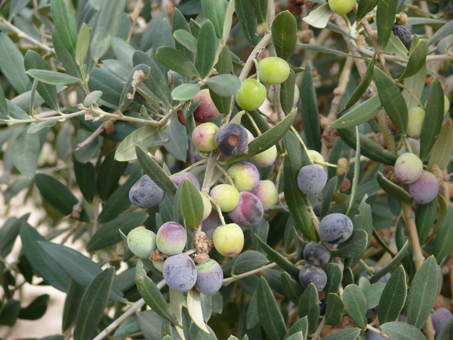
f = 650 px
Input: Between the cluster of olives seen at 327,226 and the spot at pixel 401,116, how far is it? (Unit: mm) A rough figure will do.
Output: Estimated: 92 millimeters.
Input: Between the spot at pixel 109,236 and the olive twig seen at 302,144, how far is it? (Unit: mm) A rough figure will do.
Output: Estimated: 189 millimeters.
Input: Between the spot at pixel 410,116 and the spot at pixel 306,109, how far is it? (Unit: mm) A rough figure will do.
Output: Estimated: 80 millimeters.
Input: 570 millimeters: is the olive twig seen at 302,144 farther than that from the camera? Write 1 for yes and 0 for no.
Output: 0
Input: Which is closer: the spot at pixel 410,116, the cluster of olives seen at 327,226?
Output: The cluster of olives seen at 327,226, it seems.
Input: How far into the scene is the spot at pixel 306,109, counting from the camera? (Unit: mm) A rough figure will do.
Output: I'd estimate 463 millimeters.
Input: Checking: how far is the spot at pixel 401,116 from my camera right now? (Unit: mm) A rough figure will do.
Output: The spot at pixel 401,116 sits about 396 millimeters away.
